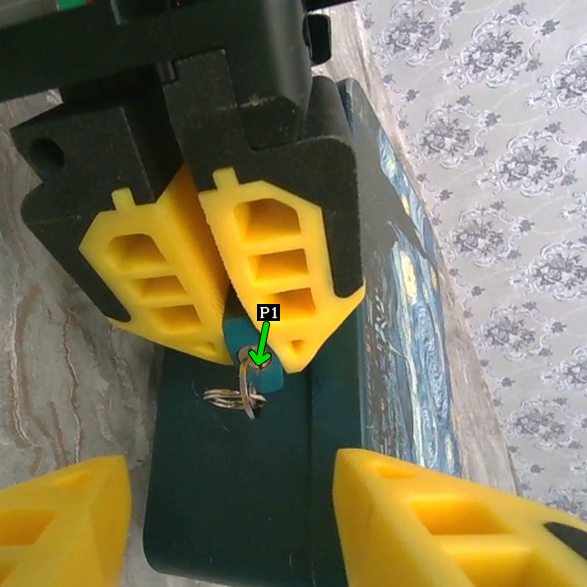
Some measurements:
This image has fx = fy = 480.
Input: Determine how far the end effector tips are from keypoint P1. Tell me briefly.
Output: approx 1.3 inches
